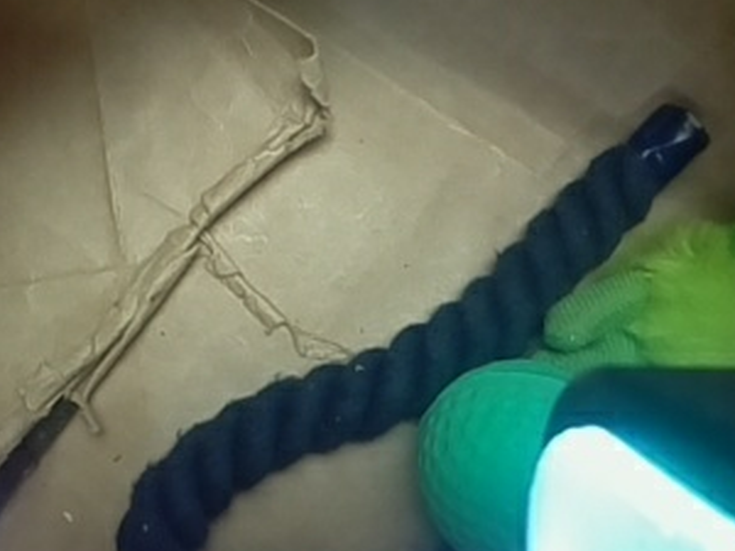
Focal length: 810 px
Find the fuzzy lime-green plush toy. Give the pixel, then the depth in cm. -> (716, 292), 17 centimeters
